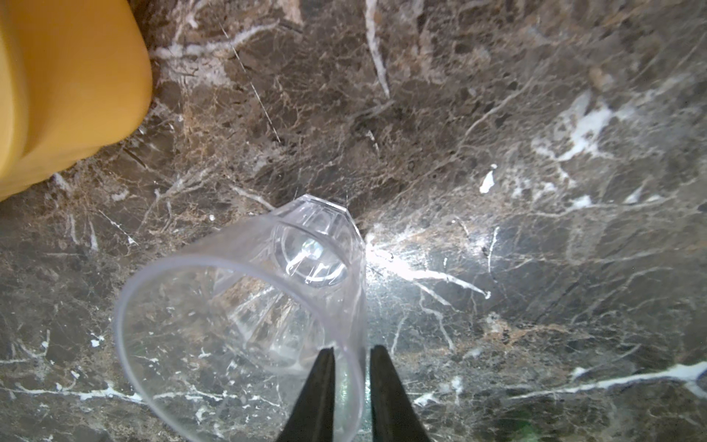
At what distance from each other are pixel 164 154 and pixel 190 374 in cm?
18.7

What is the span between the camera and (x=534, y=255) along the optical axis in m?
0.142

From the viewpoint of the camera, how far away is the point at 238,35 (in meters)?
0.127

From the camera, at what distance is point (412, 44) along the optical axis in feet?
0.385

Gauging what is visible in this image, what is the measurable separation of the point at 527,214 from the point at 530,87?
6.0 centimetres

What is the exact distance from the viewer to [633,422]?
17.1 centimetres

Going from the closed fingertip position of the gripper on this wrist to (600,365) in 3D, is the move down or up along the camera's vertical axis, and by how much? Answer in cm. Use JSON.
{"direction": "down", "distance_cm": 3.9}

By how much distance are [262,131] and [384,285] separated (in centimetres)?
11.6

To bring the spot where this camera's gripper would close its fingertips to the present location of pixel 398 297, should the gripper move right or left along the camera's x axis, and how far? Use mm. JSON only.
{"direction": "right", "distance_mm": 31}

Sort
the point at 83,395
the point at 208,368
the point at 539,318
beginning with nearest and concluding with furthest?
the point at 539,318 → the point at 208,368 → the point at 83,395

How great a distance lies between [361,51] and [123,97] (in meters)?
0.114

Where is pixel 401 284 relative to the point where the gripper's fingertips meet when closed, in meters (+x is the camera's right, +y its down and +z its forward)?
(0.032, -0.011, 0.067)

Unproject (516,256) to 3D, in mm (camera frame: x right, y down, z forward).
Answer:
(94, 20, 144)

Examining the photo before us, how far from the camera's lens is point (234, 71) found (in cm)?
13.3

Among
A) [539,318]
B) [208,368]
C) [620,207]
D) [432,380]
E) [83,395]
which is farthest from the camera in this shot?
[83,395]

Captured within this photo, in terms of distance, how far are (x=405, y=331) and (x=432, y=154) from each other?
11.4cm

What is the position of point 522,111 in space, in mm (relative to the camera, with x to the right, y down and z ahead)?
(81, -49, 120)

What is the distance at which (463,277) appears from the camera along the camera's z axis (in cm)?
15.3

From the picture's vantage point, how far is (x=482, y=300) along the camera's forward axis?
0.156m

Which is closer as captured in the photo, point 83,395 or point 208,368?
point 208,368

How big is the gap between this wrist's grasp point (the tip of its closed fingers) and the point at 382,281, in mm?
72

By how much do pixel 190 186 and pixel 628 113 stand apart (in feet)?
0.782

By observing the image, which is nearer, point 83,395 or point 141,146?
point 141,146

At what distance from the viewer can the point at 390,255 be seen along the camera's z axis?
155 mm

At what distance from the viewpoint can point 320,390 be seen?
71 mm

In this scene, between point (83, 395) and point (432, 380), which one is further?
point (83, 395)

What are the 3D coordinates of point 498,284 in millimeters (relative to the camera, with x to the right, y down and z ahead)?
(88, 38, 151)
